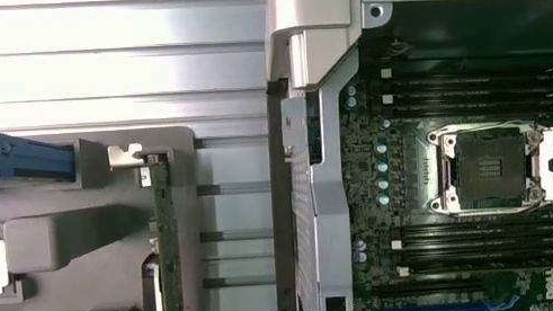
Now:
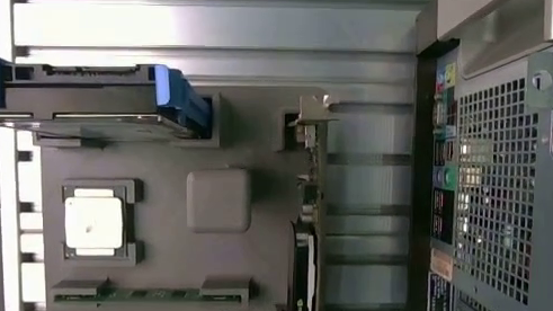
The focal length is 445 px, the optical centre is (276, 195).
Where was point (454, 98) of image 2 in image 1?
hidden
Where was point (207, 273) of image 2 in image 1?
[95, 303]
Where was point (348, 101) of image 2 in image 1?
[213, 137]
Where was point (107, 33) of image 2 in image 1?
out of view
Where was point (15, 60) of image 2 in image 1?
out of view
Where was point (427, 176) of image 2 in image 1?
[286, 201]
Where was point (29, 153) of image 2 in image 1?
out of view
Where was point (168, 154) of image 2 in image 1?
[50, 197]
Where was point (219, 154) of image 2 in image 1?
[96, 194]
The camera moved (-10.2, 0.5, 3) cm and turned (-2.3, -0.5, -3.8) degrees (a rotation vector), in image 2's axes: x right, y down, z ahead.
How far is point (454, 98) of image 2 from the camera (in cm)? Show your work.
In image 1: hidden, so can't triangulate
Depth by eye: about 29.3 cm
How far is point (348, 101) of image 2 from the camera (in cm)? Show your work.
In image 1: (213, 137)
Lens distortion: small
With the camera's turn undone = (213, 137) rotated by (2.3, 0.5, 3.8) degrees = (221, 115)
Shift in x = 221 - 348 = -127 px
Pixels from centre = 221 - 276 = -55 px
Depth = (focal length * move right - pixels from centre * move ahead) / shift = (445 * (-10.2) - (-55) * 3) / (-127) = (-4539 - (-165)) / (-127) = -4374 / (-127) = 34.4 cm
